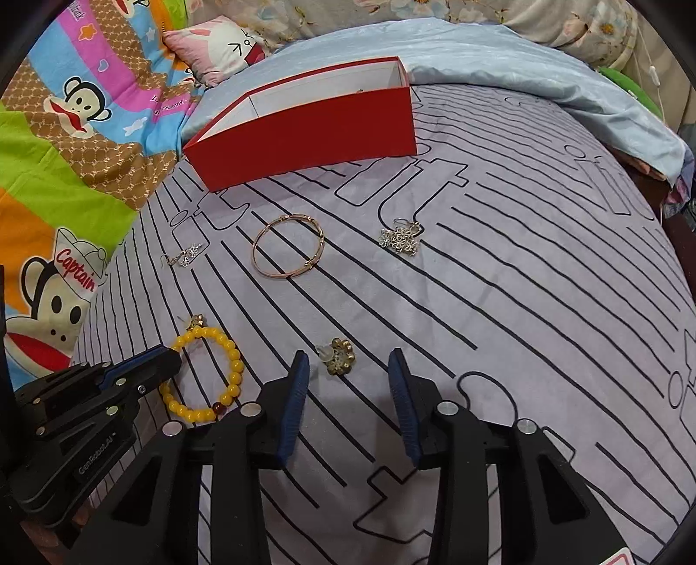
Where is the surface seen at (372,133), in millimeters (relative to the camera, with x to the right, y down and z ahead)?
(19, -132, 197)

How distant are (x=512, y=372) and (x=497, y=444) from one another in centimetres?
6.1

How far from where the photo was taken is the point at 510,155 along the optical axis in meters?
0.189

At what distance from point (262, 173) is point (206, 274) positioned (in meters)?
0.117

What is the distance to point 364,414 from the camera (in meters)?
0.121

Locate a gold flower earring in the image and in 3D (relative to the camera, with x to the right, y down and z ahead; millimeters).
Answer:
(338, 357), at (-6, 33, 135)

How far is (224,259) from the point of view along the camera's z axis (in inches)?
7.92

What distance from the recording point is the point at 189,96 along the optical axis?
47.7 cm

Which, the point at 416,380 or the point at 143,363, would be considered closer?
the point at 416,380

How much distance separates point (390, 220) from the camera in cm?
18.0

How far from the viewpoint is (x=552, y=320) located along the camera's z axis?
0.117 m

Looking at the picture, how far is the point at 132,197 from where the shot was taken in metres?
0.373

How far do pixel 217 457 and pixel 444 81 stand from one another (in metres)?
0.476

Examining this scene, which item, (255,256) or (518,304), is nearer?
(518,304)

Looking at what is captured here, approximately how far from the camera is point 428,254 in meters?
0.159

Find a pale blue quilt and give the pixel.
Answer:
(522, 57)

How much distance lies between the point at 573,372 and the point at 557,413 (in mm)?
24

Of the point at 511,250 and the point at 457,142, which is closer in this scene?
the point at 511,250

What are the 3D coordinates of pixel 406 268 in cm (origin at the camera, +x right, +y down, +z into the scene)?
(3.4, -1.4, 15.8)
